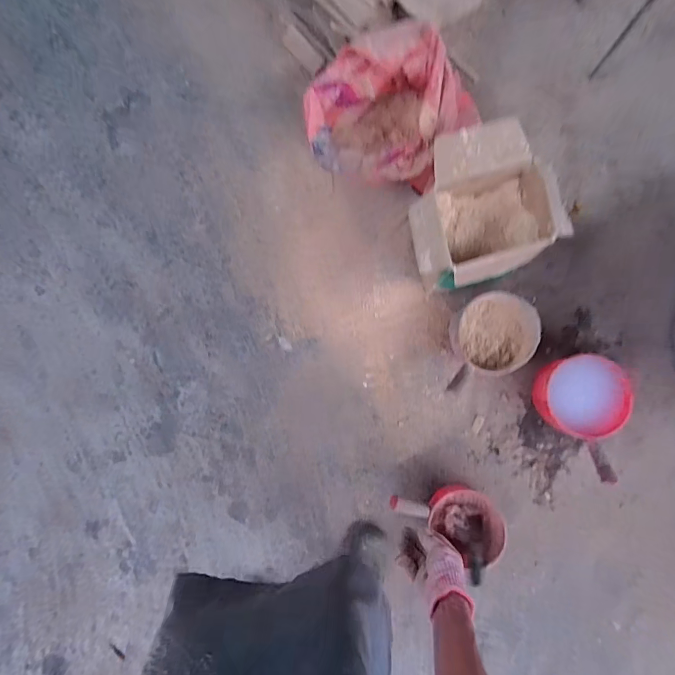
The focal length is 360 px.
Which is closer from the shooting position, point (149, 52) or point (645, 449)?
point (645, 449)

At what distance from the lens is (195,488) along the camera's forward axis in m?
1.07

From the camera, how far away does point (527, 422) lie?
1063 millimetres

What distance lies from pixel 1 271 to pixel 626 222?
79.36 inches

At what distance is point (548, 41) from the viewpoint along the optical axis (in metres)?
1.18

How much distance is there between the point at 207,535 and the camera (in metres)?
1.06

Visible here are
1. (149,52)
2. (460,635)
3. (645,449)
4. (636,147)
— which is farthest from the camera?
(149,52)

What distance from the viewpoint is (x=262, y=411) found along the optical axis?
107.8 centimetres

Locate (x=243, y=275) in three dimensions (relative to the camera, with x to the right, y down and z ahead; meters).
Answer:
(-0.296, -0.196, 1.147)

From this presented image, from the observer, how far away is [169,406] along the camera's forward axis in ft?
3.65

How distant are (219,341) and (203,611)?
2.282 feet

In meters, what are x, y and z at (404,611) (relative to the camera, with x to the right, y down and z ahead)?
(0.185, 0.755, 1.007)

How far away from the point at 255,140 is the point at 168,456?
1041mm

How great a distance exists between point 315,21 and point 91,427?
1.53 metres

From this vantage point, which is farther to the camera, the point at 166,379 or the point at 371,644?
the point at 166,379

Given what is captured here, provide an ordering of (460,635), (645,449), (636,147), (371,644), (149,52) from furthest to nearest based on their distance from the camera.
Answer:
(149,52) → (636,147) → (645,449) → (371,644) → (460,635)

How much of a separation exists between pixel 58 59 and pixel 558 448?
2.20 metres

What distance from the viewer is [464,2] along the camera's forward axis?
1.02 meters

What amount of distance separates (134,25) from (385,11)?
0.96 metres

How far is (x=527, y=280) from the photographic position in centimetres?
111.4

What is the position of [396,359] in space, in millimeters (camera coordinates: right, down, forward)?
(174, 63, 1068)

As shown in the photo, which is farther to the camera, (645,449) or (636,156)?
(636,156)

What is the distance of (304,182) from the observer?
117.5 cm
